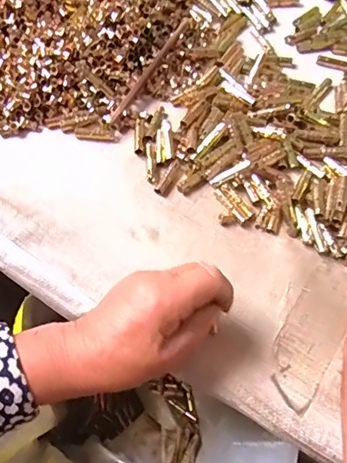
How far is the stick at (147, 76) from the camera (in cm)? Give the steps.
Opposite edges: (189, 19), (109, 123)
Physical size ≈ 13.8 cm
Size in the image = √((189 - 109)² + (123 - 19)²) = 131 px
Focal length ≈ 450 px
Depth = focal length × physical size / size in the image = 450 × 13.8 / 131 = 47.4 cm
